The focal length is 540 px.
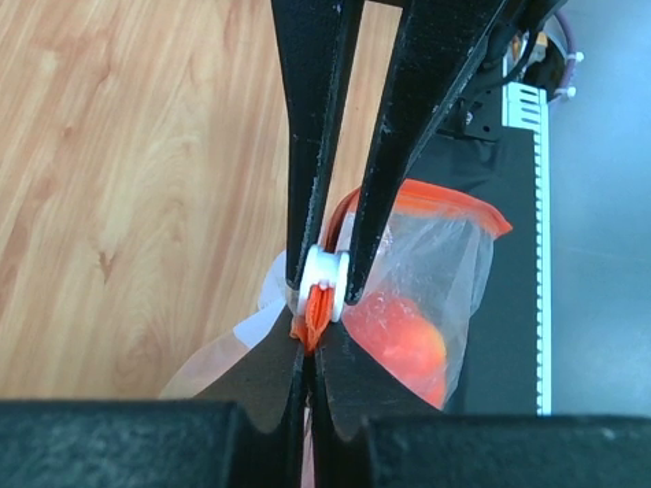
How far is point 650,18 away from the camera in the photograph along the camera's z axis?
563 mm

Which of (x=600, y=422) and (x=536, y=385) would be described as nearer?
(x=600, y=422)

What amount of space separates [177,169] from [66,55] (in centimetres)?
13.4

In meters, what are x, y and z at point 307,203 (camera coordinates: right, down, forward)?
(-0.004, -0.008, 0.109)

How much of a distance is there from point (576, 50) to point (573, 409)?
1.087 ft

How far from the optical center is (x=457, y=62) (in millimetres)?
89

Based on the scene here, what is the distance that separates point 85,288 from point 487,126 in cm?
35.1

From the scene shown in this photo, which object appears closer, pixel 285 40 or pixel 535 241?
pixel 285 40

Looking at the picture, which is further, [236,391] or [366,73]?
[366,73]

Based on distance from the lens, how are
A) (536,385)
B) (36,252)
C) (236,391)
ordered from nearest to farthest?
(236,391), (36,252), (536,385)

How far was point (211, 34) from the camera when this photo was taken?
0.46m

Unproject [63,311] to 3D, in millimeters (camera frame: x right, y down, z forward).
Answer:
(-180, 46, 362)

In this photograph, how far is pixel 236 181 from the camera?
1.369 feet

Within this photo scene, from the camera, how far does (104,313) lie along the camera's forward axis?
367 millimetres

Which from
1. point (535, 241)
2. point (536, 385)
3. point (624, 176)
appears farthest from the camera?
point (624, 176)

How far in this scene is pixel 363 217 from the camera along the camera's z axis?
4.27 inches

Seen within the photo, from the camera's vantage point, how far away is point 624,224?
1.549 feet

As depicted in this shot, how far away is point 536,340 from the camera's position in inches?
16.52

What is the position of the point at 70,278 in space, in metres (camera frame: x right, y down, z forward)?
(-0.179, 0.024, 0.370)

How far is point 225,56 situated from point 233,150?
0.09m

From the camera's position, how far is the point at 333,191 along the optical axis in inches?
17.03

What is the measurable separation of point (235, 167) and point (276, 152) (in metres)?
0.04

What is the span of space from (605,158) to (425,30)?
472 millimetres
